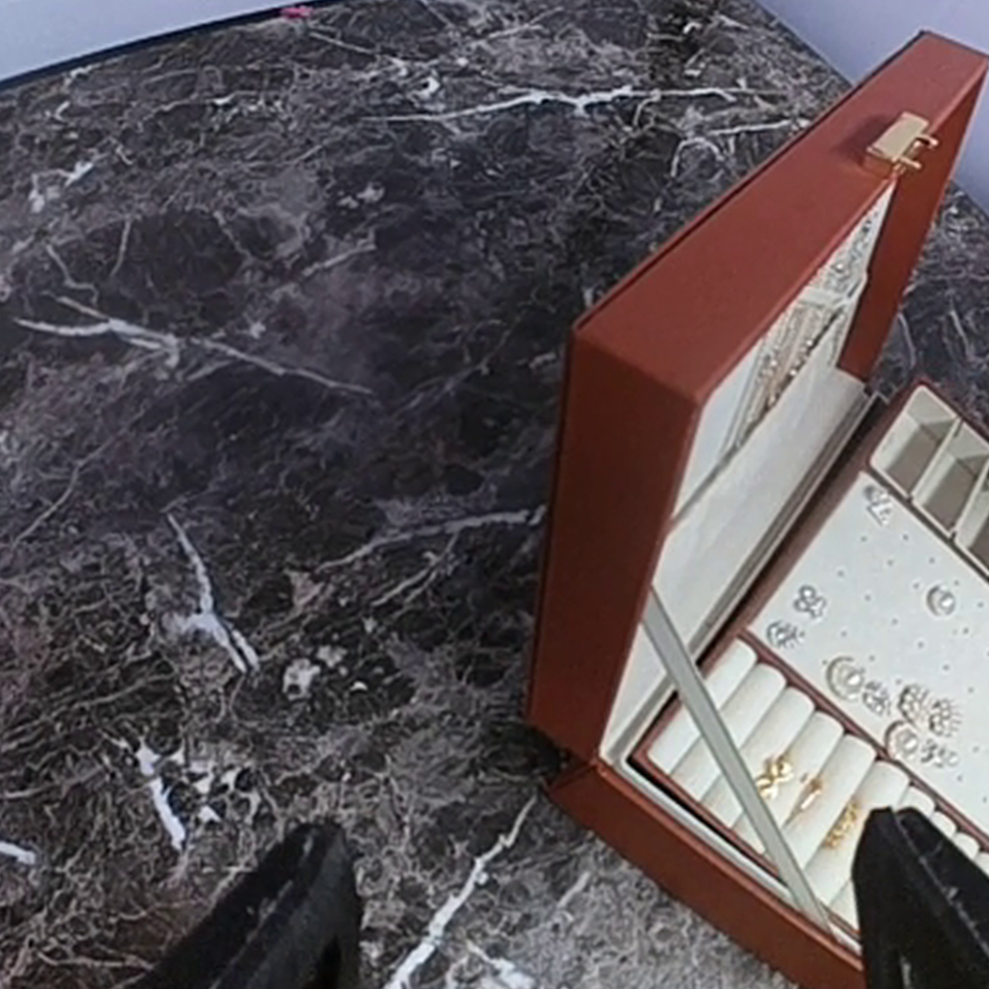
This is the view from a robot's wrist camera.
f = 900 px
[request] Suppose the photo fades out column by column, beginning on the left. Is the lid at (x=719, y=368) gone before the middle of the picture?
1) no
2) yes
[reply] 1
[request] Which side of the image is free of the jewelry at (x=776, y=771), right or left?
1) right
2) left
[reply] 2
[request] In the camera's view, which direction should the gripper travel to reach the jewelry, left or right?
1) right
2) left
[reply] 1
